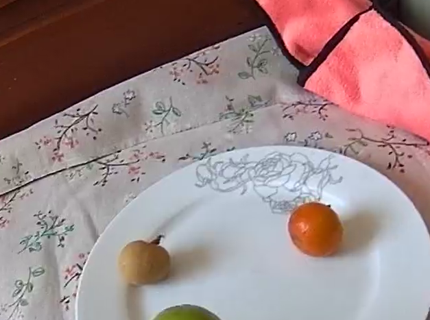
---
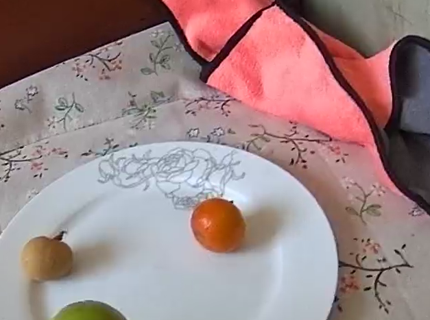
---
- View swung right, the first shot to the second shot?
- Yes.
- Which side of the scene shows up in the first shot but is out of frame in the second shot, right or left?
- Left.
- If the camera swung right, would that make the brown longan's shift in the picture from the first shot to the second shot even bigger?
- Yes.
